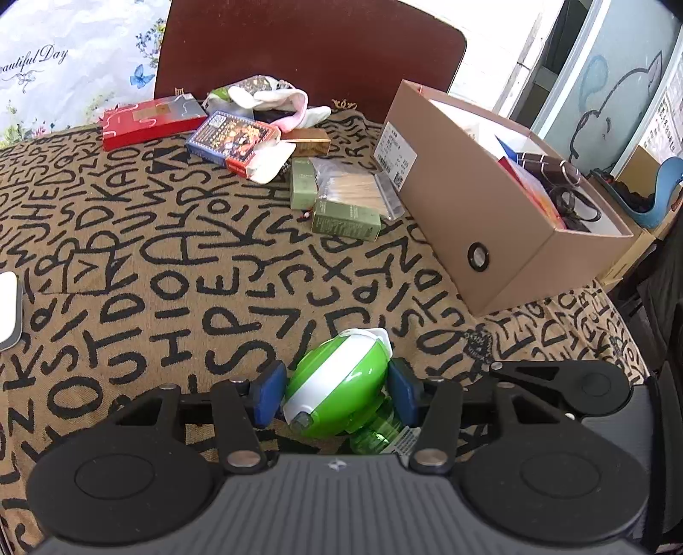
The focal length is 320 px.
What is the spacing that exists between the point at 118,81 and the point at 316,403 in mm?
497

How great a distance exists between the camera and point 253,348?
0.198m

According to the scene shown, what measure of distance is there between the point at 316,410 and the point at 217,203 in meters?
0.227

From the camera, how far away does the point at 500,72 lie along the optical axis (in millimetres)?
529

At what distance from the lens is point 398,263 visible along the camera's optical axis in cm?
28.7

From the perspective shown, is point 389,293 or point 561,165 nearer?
point 389,293

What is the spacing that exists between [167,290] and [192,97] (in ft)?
1.080

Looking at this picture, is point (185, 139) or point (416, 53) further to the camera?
point (416, 53)

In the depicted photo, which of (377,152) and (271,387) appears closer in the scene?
(271,387)

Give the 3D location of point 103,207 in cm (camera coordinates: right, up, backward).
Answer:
(-22.0, 7.7, -23.4)

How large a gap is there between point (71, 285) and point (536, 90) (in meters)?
2.409

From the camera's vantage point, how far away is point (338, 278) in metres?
0.256

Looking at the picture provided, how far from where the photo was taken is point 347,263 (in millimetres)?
270

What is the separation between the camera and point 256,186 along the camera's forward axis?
12.23 inches

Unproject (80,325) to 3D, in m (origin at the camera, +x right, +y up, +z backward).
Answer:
(-0.173, -0.025, -0.163)

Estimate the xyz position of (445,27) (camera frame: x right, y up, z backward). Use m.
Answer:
(0.190, 0.453, -0.385)

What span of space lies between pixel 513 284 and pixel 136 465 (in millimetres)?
274

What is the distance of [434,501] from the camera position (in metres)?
0.047

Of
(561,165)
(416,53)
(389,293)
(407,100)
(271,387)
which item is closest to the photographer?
(271,387)

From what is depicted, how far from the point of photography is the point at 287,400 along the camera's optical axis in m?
0.126

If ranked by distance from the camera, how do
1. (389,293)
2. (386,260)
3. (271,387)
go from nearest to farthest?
(271,387), (389,293), (386,260)

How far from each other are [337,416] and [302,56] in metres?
0.486

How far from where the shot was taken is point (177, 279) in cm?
21.3
